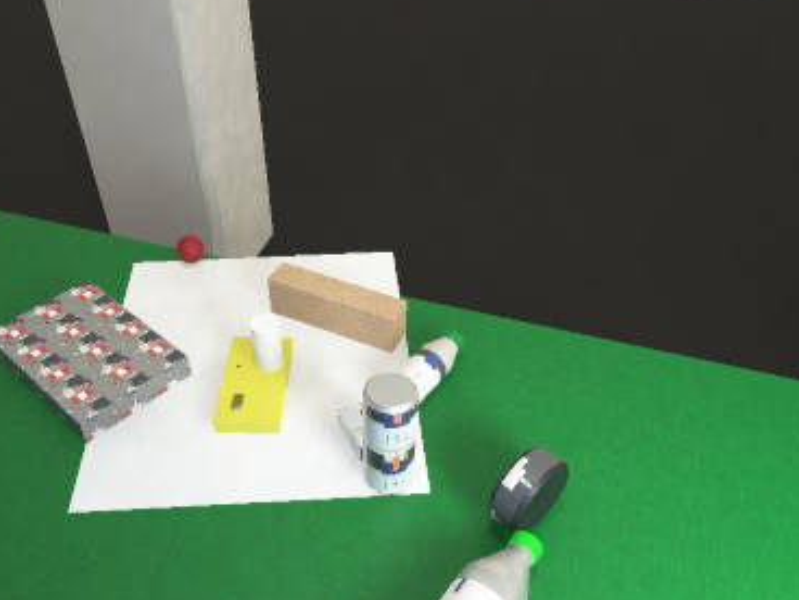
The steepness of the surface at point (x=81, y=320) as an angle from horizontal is 0°.
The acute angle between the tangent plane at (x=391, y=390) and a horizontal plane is 0°.
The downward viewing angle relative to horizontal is 40°.
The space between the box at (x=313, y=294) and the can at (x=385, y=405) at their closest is 16.1 cm.
